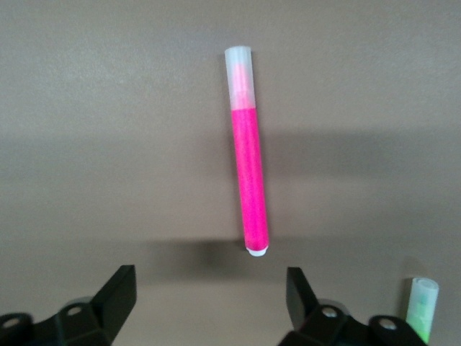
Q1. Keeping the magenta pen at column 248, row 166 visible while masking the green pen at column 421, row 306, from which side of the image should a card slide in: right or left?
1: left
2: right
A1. 2

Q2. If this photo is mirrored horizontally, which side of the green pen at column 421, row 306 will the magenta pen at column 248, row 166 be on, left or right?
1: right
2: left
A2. 1

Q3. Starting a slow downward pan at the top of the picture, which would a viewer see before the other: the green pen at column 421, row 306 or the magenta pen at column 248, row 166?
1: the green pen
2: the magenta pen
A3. 2

